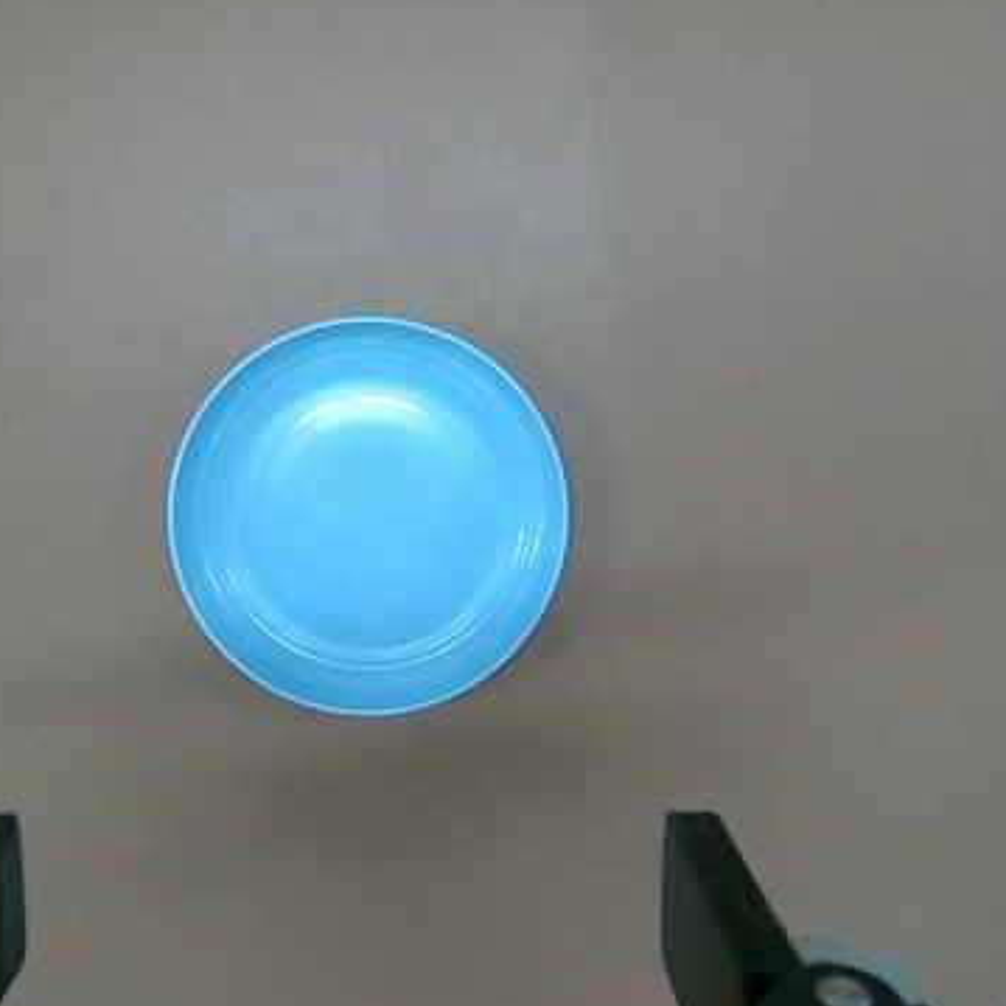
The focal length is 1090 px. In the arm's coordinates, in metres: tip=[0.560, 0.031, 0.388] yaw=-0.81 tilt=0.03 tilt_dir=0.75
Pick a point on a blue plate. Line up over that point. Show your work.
Blue plate: pixel (365, 483)
Spot straight below the gripper: (396, 499)
Error right in the picture ~ -0.015 m
Error up in the picture ~ 0.009 m
Picture right, in the arm's axes = (cos(yaw), sin(yaw)) = (cos(-0.81), sin(-0.81)) = (0.689, -0.724)
Picture up, in the arm's axes = (-sin(yaw), cos(yaw)) = (0.724, 0.689)
Move = error right * picture right + error up * picture up = -0.015 * (0.689, -0.724) + 0.009 * (0.724, 0.689) = (-0.004, 0.017) m
Target = tip + move = (0.560, 0.031) + (-0.004, 0.017) = (0.556, 0.048) m
Length of the move = sqrt((-0.004)**2 + 0.017**2) = 0.017 m
Already lined up (within 0.02 m)? 0.017 < 0.02, so yes
